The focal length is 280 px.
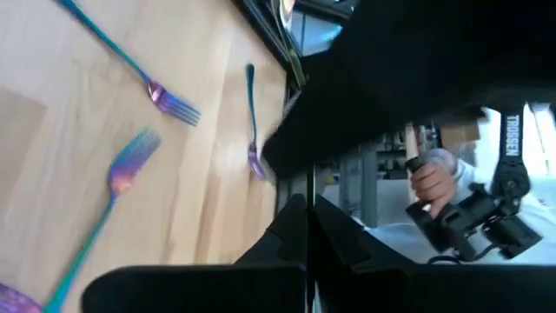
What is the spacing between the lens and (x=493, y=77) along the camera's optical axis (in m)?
0.062

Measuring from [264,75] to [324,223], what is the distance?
0.487 meters

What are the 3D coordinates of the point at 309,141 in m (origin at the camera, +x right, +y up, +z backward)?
(0.008, 0.005, -0.081)

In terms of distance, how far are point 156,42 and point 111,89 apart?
0.279 ft

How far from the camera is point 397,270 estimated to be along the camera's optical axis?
40 mm

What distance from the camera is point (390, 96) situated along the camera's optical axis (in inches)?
2.75

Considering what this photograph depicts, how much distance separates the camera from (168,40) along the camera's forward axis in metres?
0.328

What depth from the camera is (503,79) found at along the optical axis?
0.062m

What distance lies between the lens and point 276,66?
58.1cm

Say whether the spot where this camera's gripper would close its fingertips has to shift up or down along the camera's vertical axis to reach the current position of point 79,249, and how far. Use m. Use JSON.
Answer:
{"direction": "down", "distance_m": 0.055}

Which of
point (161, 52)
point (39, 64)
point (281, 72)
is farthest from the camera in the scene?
point (281, 72)

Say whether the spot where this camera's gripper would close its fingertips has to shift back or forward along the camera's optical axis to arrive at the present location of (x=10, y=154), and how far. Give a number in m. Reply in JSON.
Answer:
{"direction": "forward", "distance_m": 0.083}

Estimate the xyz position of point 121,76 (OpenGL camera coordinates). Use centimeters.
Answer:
(-15.5, 8.1, -27.2)

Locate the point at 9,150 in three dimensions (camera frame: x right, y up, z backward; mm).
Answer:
(-187, 6, -193)

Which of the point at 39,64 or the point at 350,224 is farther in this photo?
the point at 39,64

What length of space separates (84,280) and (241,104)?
31.2 cm

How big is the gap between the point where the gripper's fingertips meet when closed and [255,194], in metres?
0.368

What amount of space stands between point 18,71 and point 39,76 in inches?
0.47

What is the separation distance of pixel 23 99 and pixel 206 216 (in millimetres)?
219

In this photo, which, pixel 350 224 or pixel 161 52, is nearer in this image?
pixel 350 224

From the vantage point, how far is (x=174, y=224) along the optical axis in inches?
12.38

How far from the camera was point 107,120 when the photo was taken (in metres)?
0.256

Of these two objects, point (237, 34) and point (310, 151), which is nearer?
point (310, 151)

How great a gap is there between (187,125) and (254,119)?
0.160m

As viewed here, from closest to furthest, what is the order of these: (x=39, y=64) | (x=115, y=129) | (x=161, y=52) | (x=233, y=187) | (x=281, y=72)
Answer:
(x=39, y=64)
(x=115, y=129)
(x=161, y=52)
(x=233, y=187)
(x=281, y=72)

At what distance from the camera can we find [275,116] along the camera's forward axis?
0.560 metres

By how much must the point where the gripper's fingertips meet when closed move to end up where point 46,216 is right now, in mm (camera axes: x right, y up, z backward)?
(-185, -24, -98)
